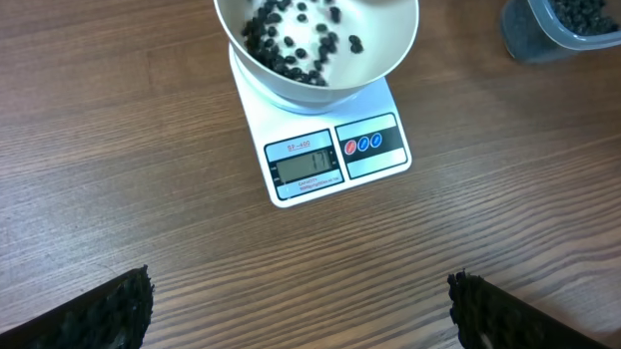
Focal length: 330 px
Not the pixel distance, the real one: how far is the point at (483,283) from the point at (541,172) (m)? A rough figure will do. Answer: Around 0.38 meters.
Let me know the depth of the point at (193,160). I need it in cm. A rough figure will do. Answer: Around 31 centimeters.
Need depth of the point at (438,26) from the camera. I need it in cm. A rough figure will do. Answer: Around 40 centimeters.
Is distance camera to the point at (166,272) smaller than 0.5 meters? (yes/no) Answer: Yes.
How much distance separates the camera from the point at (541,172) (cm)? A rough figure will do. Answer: Around 38 centimeters.
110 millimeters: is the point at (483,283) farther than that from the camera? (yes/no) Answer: No.
